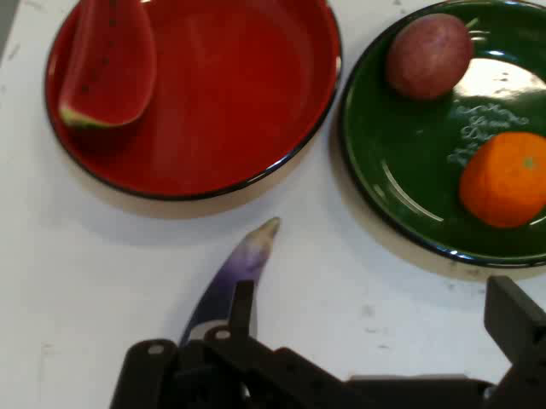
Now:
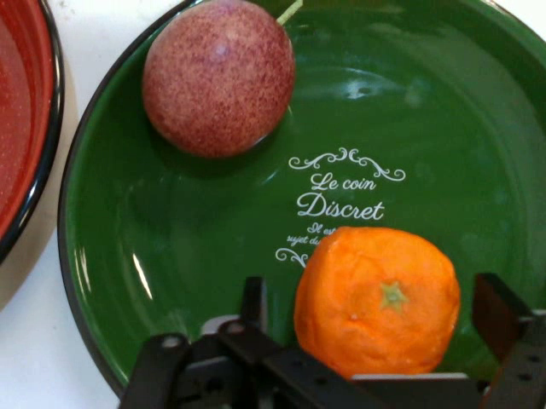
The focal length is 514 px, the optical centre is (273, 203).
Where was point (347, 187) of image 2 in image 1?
[493, 124]
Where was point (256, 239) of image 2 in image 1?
[437, 149]
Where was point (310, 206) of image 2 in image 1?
[470, 133]
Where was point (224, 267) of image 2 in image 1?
[418, 163]
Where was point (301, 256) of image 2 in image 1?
[462, 160]
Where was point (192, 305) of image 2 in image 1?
[399, 180]
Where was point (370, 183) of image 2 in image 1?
[507, 123]
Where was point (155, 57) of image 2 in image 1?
[404, 39]
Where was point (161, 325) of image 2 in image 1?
[384, 187]
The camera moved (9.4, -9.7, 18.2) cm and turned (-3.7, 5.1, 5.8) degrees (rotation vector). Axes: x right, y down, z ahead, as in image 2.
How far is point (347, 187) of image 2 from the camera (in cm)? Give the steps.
Match in image 1: (493, 124)
Lens distortion: small
Corrected for the turn = (493, 124) rotated by (3.7, -5.1, -5.8) degrees = (433, 74)
Disparity in y = 74 - 187 = -113 px
Pixels from centre = 74 - 203 = -129 px
Depth = (focal length × move down - pixels from centre × move ahead) / disparity = (514 × (-9.7) - (-129) × 18.2) / (-113) = (-4985.8 - (-2347.8)) / (-113) = -2638 / (-113) = 23.3 cm
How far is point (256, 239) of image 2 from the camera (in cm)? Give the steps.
Match in image 1: (437, 149)
Lens distortion: small
Corrected for the turn = (437, 149) rotated by (3.7, -5.1, -5.8) degrees = (381, 103)
Disparity in y = 103 - 239 = -136 px
Pixels from centre = 103 - 203 = -100 px
Depth = (focal length × move down - pixels from centre × move ahead) / disparity = (514 × (-9.7) - (-100) × 18.2) / (-136) = (-4985.8 - (-1820)) / (-136) = -3165.8 / (-136) = 23.3 cm
